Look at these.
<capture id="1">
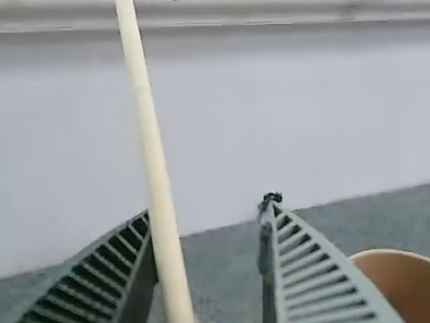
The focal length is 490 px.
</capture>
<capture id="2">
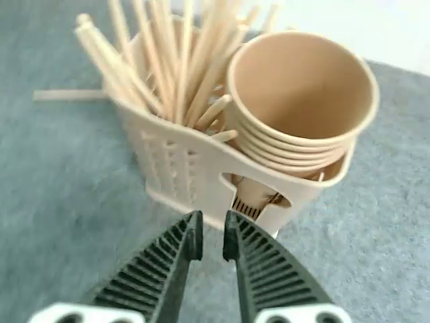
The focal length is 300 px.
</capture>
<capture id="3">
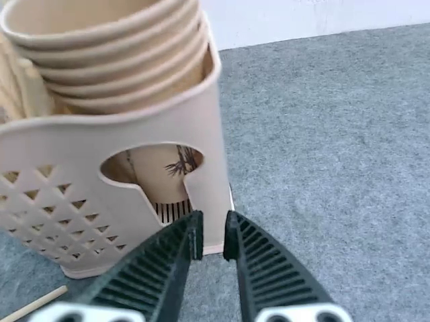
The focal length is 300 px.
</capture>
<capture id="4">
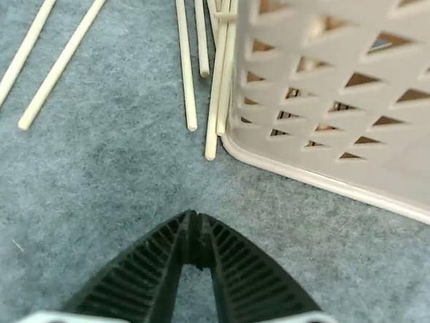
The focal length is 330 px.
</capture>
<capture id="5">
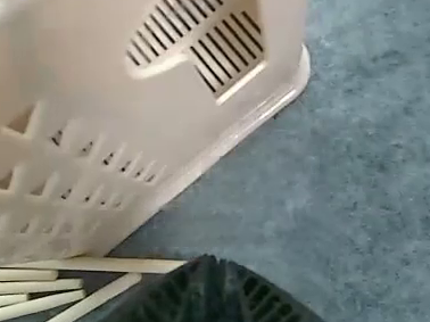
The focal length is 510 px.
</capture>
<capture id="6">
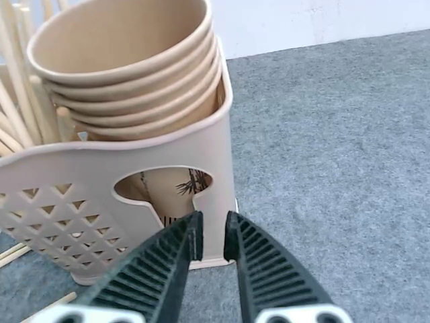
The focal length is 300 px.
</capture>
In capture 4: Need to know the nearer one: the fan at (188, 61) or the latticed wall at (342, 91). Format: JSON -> {"answer": "latticed wall"}
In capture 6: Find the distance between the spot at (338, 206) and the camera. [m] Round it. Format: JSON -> {"answer_m": 0.27}
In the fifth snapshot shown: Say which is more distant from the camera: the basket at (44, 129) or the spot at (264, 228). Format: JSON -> {"answer": "spot at (264, 228)"}
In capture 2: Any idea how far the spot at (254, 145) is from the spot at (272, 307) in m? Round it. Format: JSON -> {"answer_m": 0.09}
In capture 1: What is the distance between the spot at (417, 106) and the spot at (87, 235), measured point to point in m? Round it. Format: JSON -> {"answer_m": 0.42}
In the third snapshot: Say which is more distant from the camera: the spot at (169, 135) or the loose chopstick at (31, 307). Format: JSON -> {"answer": "loose chopstick at (31, 307)"}
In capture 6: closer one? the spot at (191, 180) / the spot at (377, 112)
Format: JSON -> {"answer": "spot at (191, 180)"}
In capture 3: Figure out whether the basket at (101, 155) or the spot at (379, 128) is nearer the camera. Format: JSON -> {"answer": "basket at (101, 155)"}
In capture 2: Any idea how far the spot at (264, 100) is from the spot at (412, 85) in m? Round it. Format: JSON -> {"answer_m": 0.37}
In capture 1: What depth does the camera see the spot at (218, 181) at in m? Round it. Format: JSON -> {"answer_m": 0.54}
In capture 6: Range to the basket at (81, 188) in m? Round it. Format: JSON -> {"answer_m": 0.15}
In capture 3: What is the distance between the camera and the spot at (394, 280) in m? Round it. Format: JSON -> {"answer_m": 0.22}
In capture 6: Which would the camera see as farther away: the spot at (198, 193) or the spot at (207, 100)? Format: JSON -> {"answer": "spot at (198, 193)"}
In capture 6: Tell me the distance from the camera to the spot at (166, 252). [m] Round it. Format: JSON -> {"answer_m": 0.11}
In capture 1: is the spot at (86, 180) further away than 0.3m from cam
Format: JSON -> {"answer": true}
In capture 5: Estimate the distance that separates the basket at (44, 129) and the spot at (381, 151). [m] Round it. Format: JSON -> {"answer_m": 0.14}
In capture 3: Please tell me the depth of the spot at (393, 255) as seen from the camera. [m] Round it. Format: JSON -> {"answer_m": 0.23}
